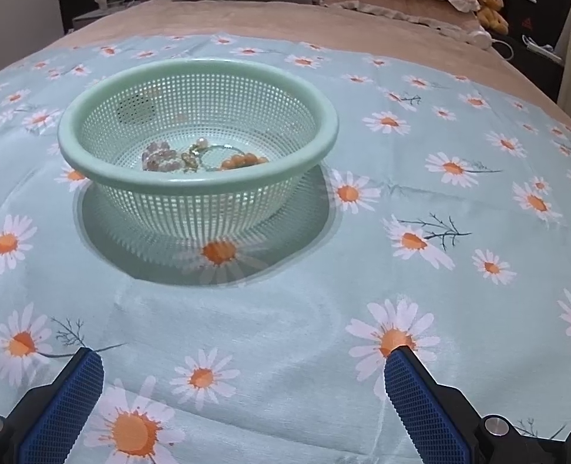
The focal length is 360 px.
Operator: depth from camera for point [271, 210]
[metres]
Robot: Its depth is about 0.259 m.
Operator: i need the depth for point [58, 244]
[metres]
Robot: I'd say 0.236 m.
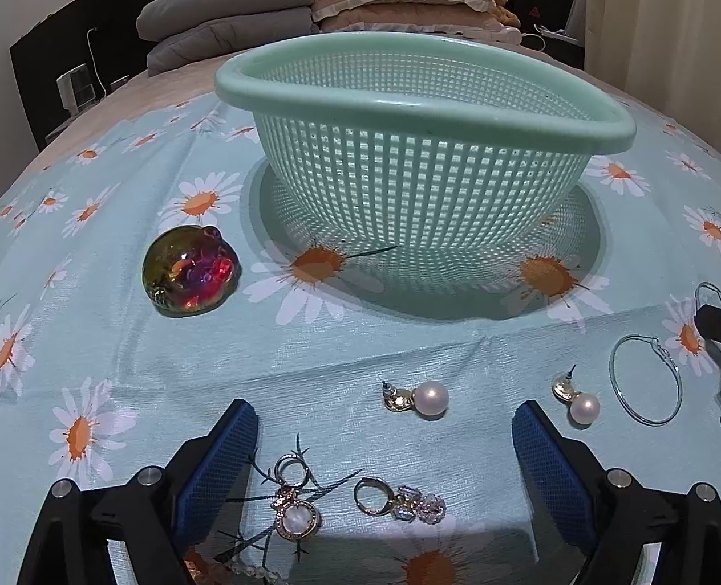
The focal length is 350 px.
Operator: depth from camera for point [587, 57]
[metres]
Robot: Its depth is about 1.059 m.
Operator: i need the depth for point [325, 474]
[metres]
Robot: I'd say 0.096 m.
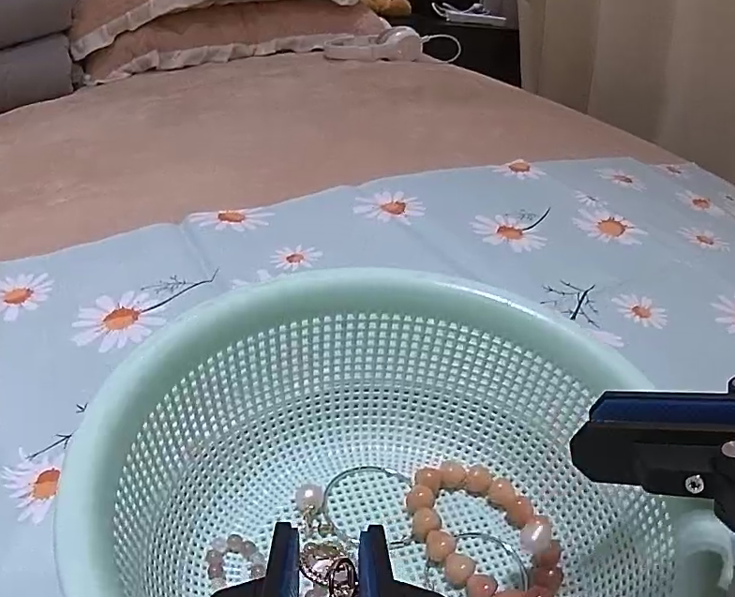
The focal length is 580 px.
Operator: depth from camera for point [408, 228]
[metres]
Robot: Its depth is about 0.448 m.
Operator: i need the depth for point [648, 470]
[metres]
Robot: I'd say 0.129 m.
